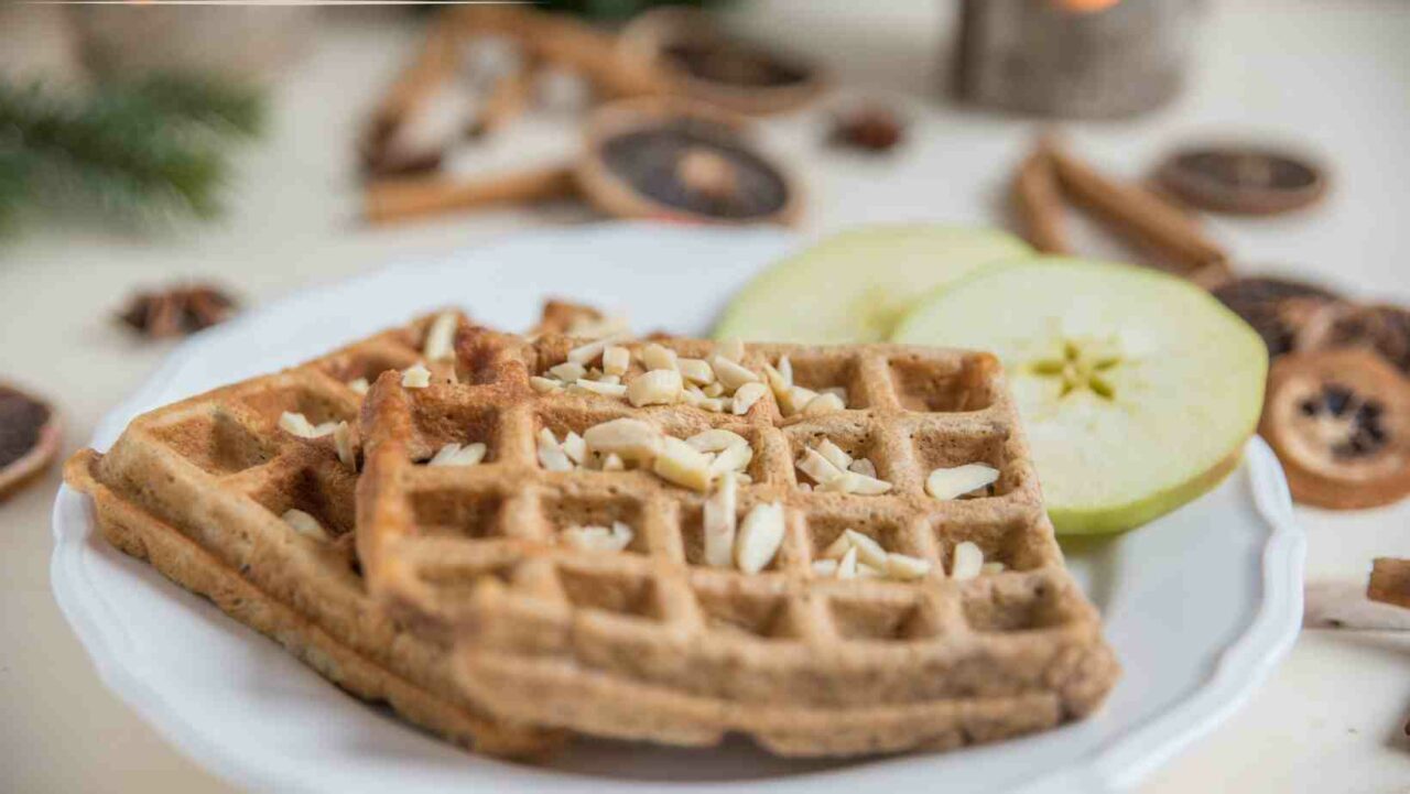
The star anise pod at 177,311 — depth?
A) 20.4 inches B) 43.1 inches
A) 20.4 inches
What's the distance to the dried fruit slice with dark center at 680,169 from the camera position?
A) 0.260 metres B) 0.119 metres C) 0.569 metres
C) 0.569 metres
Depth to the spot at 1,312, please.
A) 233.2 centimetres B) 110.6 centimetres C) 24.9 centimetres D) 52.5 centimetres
D) 52.5 centimetres
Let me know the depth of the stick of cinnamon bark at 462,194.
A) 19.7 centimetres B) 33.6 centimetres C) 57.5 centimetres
C) 57.5 centimetres
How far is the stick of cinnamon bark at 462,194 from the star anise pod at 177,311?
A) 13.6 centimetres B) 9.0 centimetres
B) 9.0 centimetres
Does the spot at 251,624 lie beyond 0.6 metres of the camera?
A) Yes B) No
B) No
